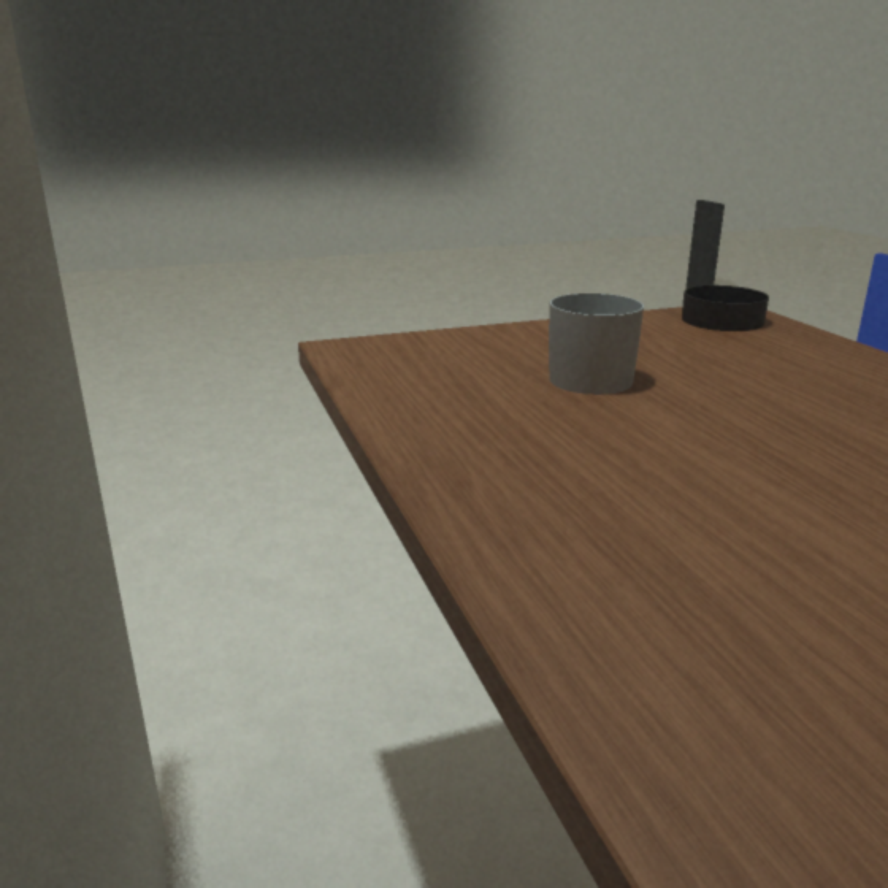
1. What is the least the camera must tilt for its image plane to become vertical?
24°
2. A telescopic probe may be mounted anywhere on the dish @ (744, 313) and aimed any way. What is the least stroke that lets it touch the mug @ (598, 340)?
184 millimeters
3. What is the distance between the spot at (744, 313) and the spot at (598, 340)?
314 millimeters
